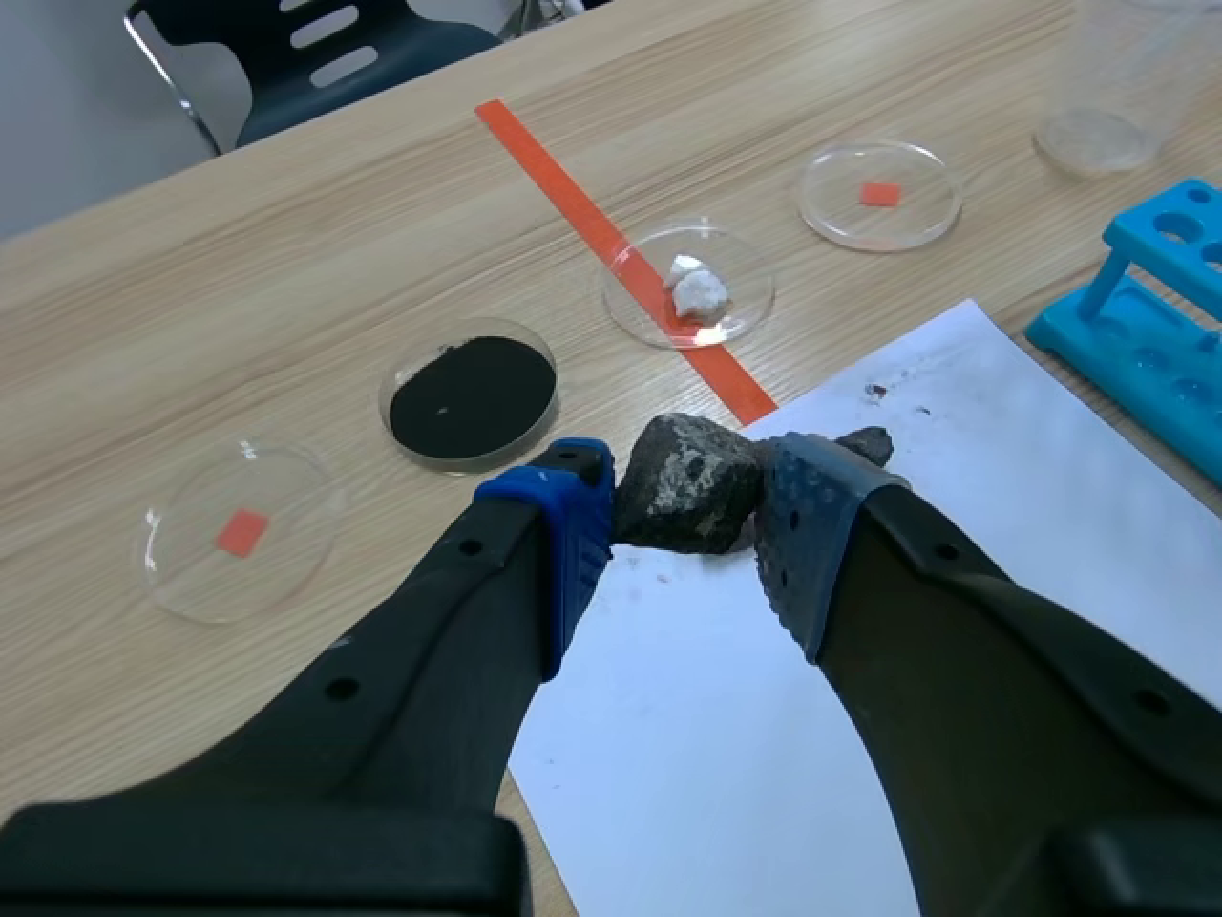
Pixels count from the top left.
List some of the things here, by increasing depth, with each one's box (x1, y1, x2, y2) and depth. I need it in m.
- white paper sheet: [512, 302, 1222, 917]; 0.273 m
- blue test tube rack: [1027, 180, 1222, 483]; 0.331 m
- clear petri dish: [137, 439, 344, 623]; 0.340 m
- orange tape strip: [475, 99, 777, 426]; 0.360 m
- clear petri dish: [378, 319, 559, 474]; 0.366 m
- white rock: [672, 267, 729, 325]; 0.379 m
- clear plastic cup: [1035, 0, 1222, 174]; 0.385 m
- clear petri dish: [601, 218, 775, 350]; 0.400 m
- clear petri dish: [798, 141, 962, 252]; 0.432 m

